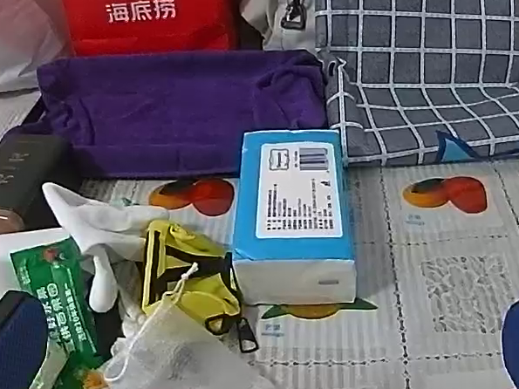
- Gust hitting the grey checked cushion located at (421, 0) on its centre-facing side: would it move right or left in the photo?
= right
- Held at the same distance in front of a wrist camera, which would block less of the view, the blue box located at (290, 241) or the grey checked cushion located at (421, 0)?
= the blue box
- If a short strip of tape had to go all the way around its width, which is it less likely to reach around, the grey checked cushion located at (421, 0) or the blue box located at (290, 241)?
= the grey checked cushion
